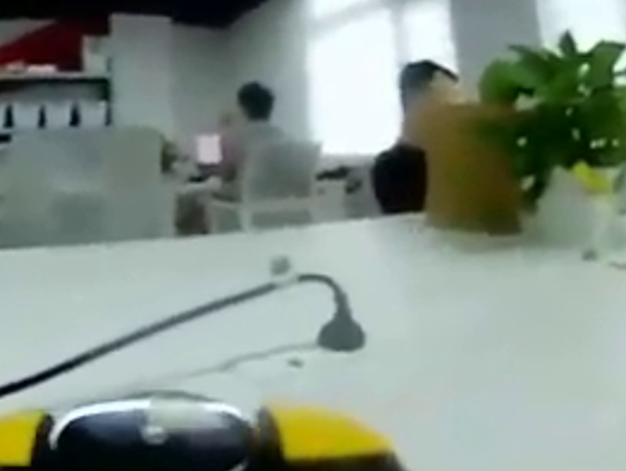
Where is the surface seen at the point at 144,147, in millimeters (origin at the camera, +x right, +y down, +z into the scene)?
(-445, -237, 1264)

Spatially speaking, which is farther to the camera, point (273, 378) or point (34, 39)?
point (34, 39)

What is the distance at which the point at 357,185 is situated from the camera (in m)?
3.165

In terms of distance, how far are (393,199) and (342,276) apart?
1003 mm

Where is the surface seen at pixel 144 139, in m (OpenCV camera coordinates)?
(-0.446, -0.257, 1.265)

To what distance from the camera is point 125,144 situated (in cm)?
124.9

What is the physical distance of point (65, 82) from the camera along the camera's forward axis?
4192 mm

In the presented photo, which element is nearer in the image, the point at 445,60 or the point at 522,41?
the point at 522,41

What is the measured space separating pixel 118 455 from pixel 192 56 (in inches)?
213.38

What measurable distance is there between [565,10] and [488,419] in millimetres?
2640

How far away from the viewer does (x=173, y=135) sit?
4882 millimetres

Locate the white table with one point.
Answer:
(624, 414)

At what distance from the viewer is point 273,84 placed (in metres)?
4.682

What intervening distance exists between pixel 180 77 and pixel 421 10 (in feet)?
9.350

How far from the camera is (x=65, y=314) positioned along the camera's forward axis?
0.423 m

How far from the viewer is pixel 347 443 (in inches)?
3.92

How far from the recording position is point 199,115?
5055 mm

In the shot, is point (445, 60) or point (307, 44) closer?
point (445, 60)
